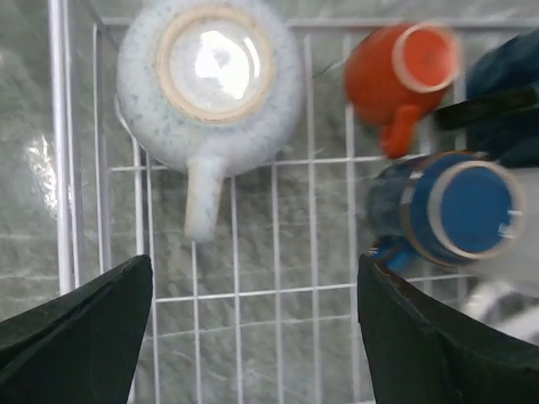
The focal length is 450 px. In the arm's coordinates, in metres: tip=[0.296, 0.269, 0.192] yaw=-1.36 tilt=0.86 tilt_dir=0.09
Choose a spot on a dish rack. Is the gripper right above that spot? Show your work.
Dish rack: pixel (352, 30)
Going straight down, the gripper lands at: (231, 230)
Error right in the image ≈ 0.083 m
Error up in the image ≈ 0.139 m
Image right, in the arm's axes = (cos(yaw), sin(yaw)) = (cos(-1.36), sin(-1.36)) = (0.209, -0.978)
Image up, in the arm's axes = (-sin(yaw), cos(yaw)) = (0.978, 0.209)
Move = error right * image right + error up * image up = 0.083 * (0.209, -0.978) + 0.139 * (0.978, 0.209) = (0.153, -0.052) m
Target = tip + move = (0.296, 0.269) + (0.153, -0.052) = (0.449, 0.217) m
Length of the move = sqrt(0.153^2 + (-0.052)^2) = 0.162 m
Lined up (within 0.02 m)? 0.162 >= 0.02, so no
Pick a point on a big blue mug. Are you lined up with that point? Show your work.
Big blue mug: pixel (448, 208)
Going straight down, the gripper lands at: (231, 230)
Error right in the image ≈ 0.104 m
Error up in the image ≈ 0.018 m
Image right, in the arm's axes = (cos(yaw), sin(yaw)) = (cos(-1.36), sin(-1.36)) = (0.209, -0.978)
Image up, in the arm's axes = (-sin(yaw), cos(yaw)) = (0.978, 0.209)
Move = error right * image right + error up * image up = 0.104 * (0.209, -0.978) + 0.018 * (0.978, 0.209) = (0.039, -0.098) m
Target = tip + move = (0.296, 0.269) + (0.039, -0.098) = (0.335, 0.171) m
Length of the move = sqrt(0.039^2 + (-0.098)^2) = 0.105 m
Lined up (within 0.02 m)? 0.105 >= 0.02, so no
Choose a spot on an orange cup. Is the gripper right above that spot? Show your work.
Orange cup: pixel (402, 67)
Going straight down, the gripper lands at: (231, 230)
Error right in the image ≈ 0.090 m
Error up in the image ≈ 0.094 m
Image right, in the arm's axes = (cos(yaw), sin(yaw)) = (cos(-1.36), sin(-1.36)) = (0.209, -0.978)
Image up, in the arm's axes = (-sin(yaw), cos(yaw)) = (0.978, 0.209)
Move = error right * image right + error up * image up = 0.090 * (0.209, -0.978) + 0.094 * (0.978, 0.209) = (0.111, -0.068) m
Target = tip + move = (0.296, 0.269) + (0.111, -0.068) = (0.407, 0.201) m
Length of the move = sqrt(0.111^2 + (-0.068)^2) = 0.130 m
Lined up (within 0.02 m)? 0.130 >= 0.02, so no
